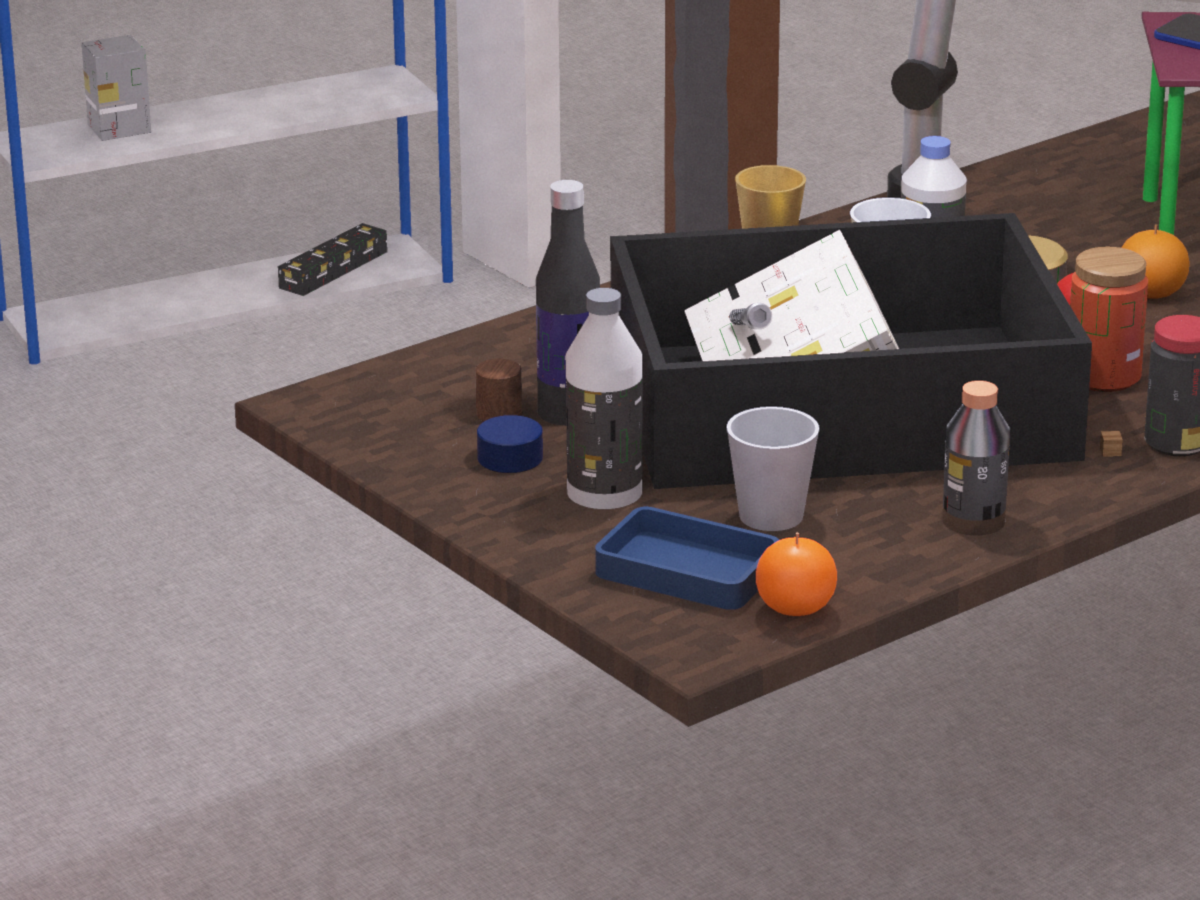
### whats closer to the camera the bottle near <561, 297> or the surface at <390, 152>
Should be the bottle near <561, 297>.

### Depth to the jar near <1112, 313>, please. No need to be exact.
The depth is 3.3 m.

### What's the distance from my viewpoint to the bolt near <752, 316>? No need to be exact.
The bolt near <752, 316> sits about 3.2 m away.

### Depth ordering question: the surface at <295, 325> in front of the cup near <770, 196> relative to the camera? (yes/no)
no

### From where this photo was taken, how far away is the surface at <637, 631>? No need to be exact.
2.9 m or so.

